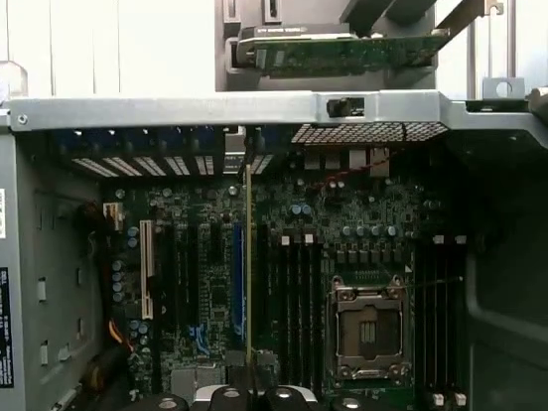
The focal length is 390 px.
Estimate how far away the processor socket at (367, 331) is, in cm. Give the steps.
Physical size ≈ 8.4 cm
Edge pixels: (367, 287), (369, 379)
Size in the image = √((369 − 367)² + (379 − 287)²) = 92 px
Distance = focal length × physical size ÷ size in the image = 390 × 8.4 ÷ 92 = 35.6 cm
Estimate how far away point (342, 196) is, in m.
0.356
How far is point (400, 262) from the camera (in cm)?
35.7
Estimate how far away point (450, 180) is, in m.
0.358
